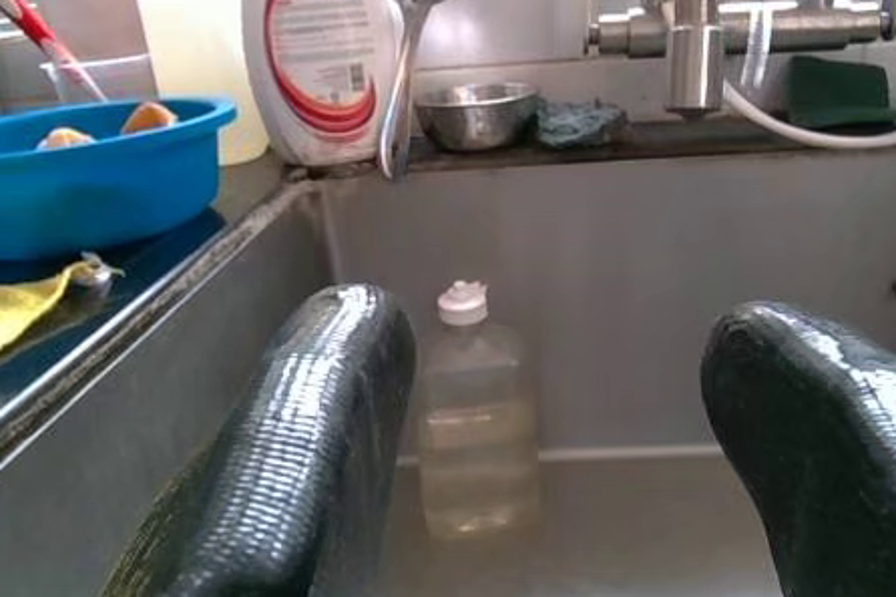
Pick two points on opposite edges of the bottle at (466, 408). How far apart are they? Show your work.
Physical span ≈ 7.2 cm
Edge pixels: (423, 412), (533, 404)
Span in pixels = √((533 - 423)² + (412 - 404)²) = 110 px
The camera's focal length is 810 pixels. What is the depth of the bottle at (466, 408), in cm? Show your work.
Distance from the camera = focal length × physical span / span in pixels = 810 × 7.2 / 110 = 53.0 cm
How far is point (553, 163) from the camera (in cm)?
50.8
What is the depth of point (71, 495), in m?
0.26
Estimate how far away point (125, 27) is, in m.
0.55
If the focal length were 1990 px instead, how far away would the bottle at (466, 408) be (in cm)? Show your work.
Distance from the camera = focal length × physical span / span in pixels = 1990 × 7.2 / 110 = 130.3 cm
